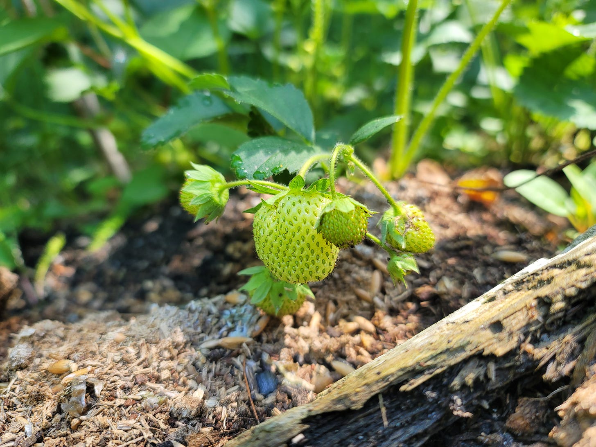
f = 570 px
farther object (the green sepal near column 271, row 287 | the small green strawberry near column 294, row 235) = green sepal
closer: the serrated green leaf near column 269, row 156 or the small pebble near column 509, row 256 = serrated green leaf
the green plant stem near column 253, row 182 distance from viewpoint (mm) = 149
